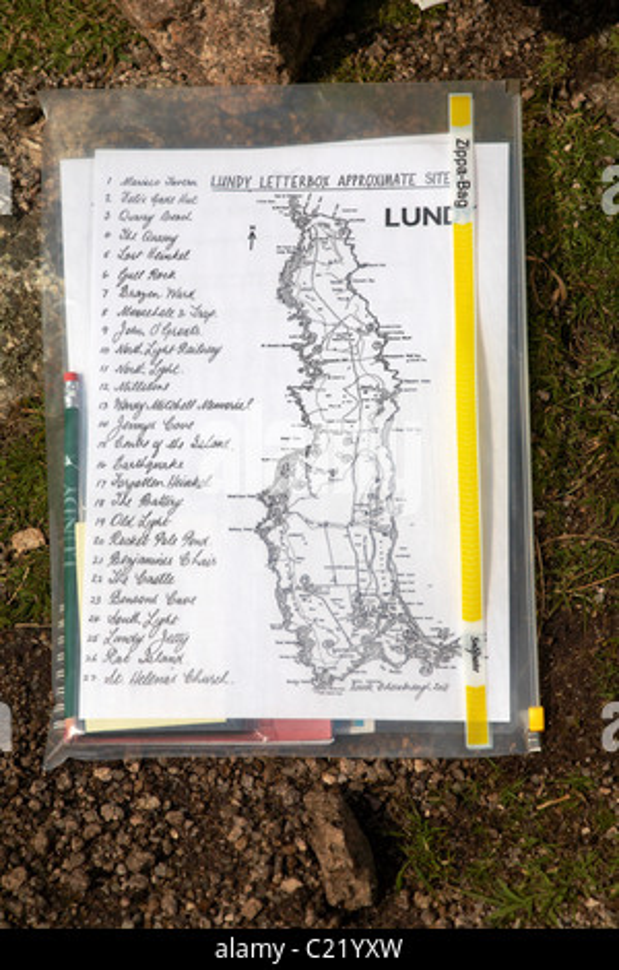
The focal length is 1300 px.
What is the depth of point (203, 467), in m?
0.678
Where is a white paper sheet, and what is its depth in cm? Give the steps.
Pixel: (287, 432)
Edge pixels: (279, 717), (291, 147)
Apparent size = sqrt((291 - 279)^2 + (717 - 147)^2) = 570 px
True size ≈ 29.6 cm
Depth = focal length * true size / apparent size = 1300 * 29.6 / 570 = 67.5 cm
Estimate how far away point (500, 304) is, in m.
0.674
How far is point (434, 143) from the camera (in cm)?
67.9
